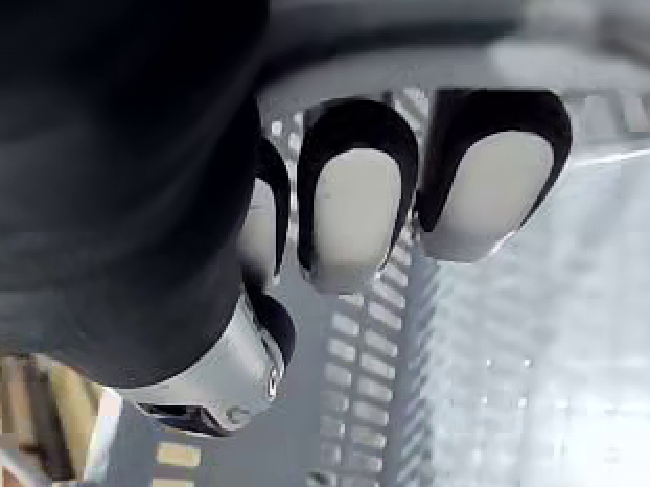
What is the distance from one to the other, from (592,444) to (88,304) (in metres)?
0.268

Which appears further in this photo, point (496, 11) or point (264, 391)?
point (264, 391)

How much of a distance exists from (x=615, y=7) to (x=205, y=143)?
0.044 metres

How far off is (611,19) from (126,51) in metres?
0.051

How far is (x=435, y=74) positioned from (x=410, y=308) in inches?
10.64

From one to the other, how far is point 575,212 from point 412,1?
0.906 ft

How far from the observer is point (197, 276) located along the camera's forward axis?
0.241ft

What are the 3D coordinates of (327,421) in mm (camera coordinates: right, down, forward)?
(2, 84, 293)

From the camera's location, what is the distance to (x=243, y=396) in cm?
10.9

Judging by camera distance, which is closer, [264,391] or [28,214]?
[28,214]

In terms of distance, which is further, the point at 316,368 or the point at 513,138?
the point at 316,368

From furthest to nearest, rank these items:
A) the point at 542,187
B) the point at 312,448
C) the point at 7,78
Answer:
the point at 312,448, the point at 542,187, the point at 7,78

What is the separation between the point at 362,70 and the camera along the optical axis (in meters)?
0.080

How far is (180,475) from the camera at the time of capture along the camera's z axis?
224 millimetres

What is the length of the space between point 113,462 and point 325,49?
0.175 meters

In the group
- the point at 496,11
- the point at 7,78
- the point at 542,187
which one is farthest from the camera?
the point at 542,187

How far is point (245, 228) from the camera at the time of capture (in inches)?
3.94

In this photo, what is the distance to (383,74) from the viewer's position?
8.1 centimetres

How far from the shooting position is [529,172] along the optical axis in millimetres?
107

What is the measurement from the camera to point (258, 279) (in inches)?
4.24

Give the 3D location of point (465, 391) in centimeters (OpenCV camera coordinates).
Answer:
(7.0, 7.4, 31.6)

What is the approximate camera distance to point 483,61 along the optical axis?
0.264 ft

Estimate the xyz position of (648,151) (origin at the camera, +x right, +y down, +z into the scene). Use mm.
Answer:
(145, -39, 319)
